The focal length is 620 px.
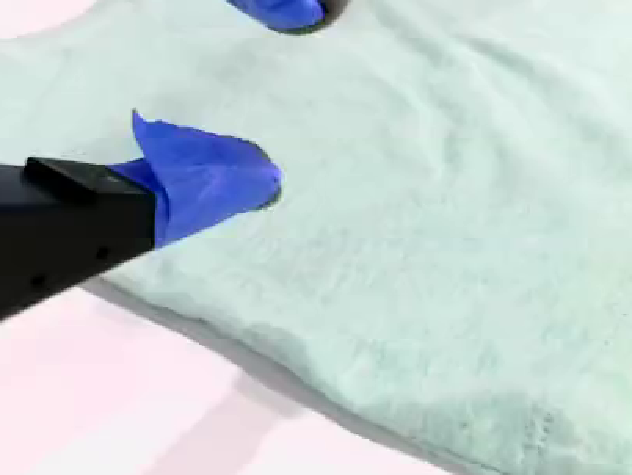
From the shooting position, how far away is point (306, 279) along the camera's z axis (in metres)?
0.240

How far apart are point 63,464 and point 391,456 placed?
0.105 metres

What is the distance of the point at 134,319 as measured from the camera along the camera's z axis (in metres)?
0.246

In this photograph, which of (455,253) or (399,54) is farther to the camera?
(399,54)

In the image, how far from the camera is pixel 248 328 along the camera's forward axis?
0.749ft

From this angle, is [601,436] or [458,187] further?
[458,187]

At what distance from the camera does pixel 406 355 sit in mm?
209

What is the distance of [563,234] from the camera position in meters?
0.238

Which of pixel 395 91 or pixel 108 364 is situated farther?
pixel 395 91

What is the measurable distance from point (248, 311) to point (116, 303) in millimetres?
60

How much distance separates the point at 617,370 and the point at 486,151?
0.390 feet

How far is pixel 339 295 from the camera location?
0.232 metres

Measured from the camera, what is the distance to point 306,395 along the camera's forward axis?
0.686 ft

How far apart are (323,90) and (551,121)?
0.393ft

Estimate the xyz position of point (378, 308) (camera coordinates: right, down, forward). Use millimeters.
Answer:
(23, 25, 225)

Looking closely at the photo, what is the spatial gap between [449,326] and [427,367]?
18 mm

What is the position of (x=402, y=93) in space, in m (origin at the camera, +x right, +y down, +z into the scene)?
(0.046, -0.077, 0.324)

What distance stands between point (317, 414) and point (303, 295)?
1.86 inches

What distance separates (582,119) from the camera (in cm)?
28.6

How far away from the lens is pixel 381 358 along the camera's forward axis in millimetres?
210

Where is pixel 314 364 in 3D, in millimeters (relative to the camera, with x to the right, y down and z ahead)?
(-1, 43, 213)
